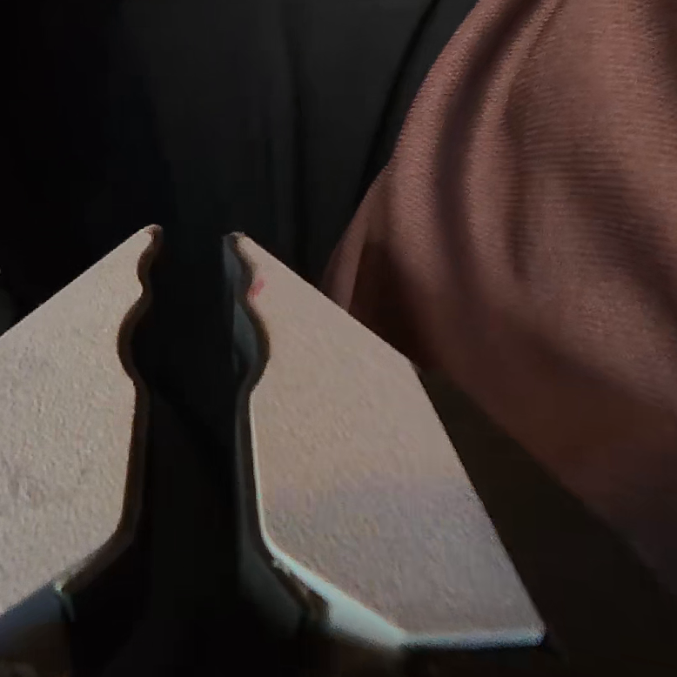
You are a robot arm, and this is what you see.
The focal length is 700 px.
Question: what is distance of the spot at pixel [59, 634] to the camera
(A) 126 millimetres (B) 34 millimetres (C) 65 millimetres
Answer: C

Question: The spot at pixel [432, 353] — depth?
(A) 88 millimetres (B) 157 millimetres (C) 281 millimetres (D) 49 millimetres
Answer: B

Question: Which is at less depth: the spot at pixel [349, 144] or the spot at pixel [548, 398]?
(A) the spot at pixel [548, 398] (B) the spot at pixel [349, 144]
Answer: A

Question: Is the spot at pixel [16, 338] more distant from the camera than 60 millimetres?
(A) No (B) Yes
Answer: B

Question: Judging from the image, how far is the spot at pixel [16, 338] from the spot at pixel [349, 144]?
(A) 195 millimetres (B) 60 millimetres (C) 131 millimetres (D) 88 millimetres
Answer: A

